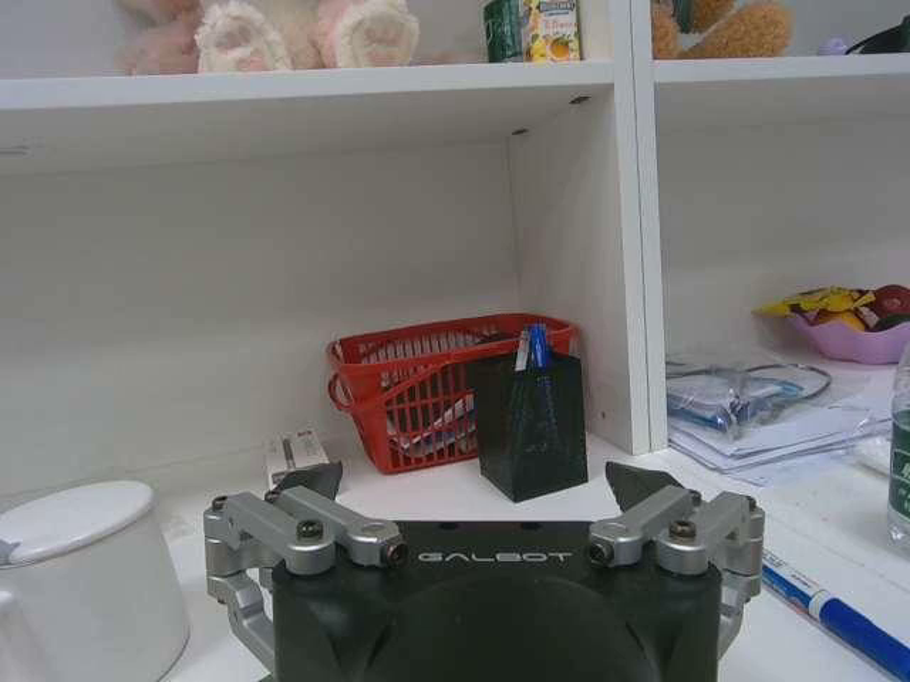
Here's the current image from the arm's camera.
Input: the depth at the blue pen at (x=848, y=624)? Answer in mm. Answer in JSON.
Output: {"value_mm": 269}
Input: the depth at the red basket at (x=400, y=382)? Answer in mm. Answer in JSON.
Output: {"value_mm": 500}
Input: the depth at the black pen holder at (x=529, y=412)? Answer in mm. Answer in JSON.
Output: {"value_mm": 449}
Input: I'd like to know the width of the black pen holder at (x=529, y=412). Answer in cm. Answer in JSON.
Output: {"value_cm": 9.2}
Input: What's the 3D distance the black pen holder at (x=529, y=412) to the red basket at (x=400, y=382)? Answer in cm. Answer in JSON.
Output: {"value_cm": 12.2}
